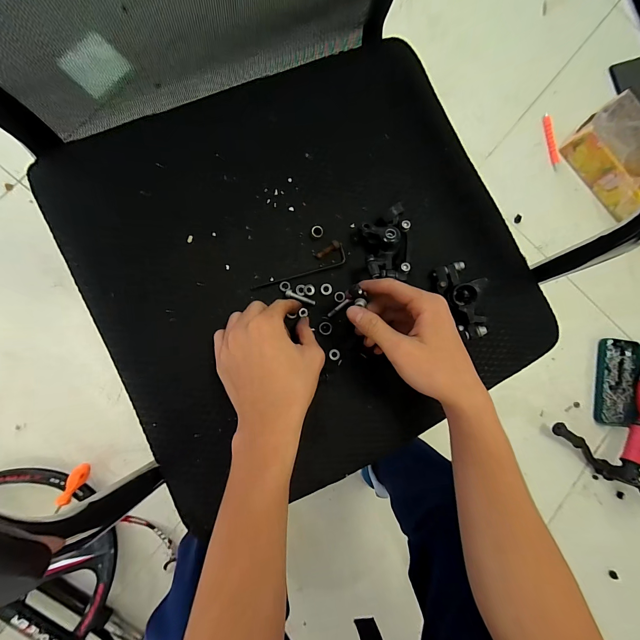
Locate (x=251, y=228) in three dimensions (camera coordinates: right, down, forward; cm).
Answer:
(-7.4, -9.9, 33.1)

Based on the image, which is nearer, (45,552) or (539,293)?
(45,552)

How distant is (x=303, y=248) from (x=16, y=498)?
913 mm

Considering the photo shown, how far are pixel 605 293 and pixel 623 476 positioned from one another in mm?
535

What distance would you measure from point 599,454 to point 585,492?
0.370ft

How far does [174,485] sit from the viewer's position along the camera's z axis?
30.9cm

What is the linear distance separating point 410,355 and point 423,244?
16.5cm

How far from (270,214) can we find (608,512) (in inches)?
48.06

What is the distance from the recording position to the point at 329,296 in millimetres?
337

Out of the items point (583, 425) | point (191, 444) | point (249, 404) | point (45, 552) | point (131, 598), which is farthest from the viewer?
point (583, 425)

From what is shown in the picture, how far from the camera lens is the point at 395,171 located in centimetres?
35.3

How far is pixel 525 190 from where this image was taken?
2.957 feet

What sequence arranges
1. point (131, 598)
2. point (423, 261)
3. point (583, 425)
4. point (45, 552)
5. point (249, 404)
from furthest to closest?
point (583, 425)
point (131, 598)
point (423, 261)
point (249, 404)
point (45, 552)

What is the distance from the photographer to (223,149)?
1.102 feet

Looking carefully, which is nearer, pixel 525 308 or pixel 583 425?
pixel 525 308

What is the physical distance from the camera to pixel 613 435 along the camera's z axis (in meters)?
0.87

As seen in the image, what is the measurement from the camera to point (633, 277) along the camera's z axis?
95.8 centimetres

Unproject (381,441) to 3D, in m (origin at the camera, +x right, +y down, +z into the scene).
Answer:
(0.066, 0.131, 0.330)

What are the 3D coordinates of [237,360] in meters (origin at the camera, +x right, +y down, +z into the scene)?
(-0.068, 0.034, 0.252)

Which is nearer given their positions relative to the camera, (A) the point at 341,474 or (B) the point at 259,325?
(B) the point at 259,325

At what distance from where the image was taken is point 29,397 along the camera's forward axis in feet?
2.40

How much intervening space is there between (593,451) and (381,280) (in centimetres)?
103.0

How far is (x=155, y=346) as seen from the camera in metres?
0.31
